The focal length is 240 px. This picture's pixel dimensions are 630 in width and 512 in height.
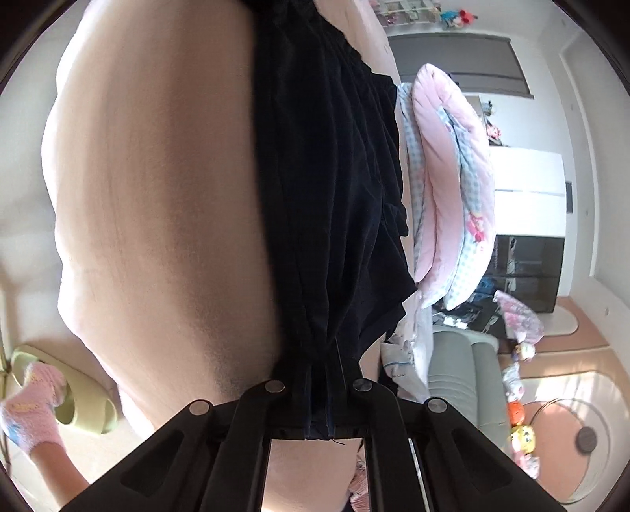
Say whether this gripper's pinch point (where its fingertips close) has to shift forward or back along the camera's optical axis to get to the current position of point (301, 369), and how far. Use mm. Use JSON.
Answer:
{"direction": "back", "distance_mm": 40}

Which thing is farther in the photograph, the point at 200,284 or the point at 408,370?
the point at 408,370

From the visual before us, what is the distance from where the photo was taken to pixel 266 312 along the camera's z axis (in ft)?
0.310

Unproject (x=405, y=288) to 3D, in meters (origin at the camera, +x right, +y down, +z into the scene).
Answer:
(0.087, 0.015, 0.225)

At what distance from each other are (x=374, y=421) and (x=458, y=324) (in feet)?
5.937

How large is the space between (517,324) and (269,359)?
2322mm

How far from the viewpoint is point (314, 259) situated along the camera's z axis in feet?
0.327

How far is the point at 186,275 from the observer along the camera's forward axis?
2.52 inches

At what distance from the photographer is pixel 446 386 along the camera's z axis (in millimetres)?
1012

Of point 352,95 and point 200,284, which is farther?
point 352,95

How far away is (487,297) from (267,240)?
2737 millimetres

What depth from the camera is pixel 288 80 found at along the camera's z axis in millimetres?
82

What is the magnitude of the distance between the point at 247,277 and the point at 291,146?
0.055 m

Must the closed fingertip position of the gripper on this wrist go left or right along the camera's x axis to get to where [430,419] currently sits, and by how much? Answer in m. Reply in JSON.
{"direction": "right", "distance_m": 0.032}

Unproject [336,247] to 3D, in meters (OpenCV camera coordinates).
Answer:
(0.010, -0.013, 0.122)

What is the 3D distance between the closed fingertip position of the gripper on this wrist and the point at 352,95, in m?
0.177

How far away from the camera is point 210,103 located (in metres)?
0.063

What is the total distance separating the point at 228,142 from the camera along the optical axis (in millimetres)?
73

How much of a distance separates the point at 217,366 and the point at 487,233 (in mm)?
985

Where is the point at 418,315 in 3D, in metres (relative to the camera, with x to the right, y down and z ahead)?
(0.464, 0.190, 1.016)

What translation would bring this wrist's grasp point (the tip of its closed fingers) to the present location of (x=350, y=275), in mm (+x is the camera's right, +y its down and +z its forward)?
(18, -35, 3)

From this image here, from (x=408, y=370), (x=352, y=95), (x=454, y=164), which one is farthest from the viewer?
(x=454, y=164)

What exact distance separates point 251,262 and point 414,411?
77 mm

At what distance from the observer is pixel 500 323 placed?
1.880 metres

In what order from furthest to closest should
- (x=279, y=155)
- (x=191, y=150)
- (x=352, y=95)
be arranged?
(x=352, y=95) > (x=279, y=155) > (x=191, y=150)

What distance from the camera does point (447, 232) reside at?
0.758 metres
